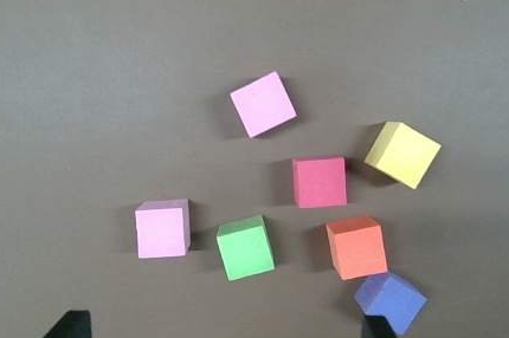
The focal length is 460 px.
**Question:** For someone facing the camera, would it be right to tell them the pink block located at [264, 104] is on their right compared to the yellow cube located at [403, 154]?
1: yes 2: no
**Answer:** 1

**Question:** In Hebrew reading order, which of the pink-red block located at [319, 175] or the yellow cube located at [403, 154] would be read last?
1: the yellow cube 2: the pink-red block
**Answer:** 2

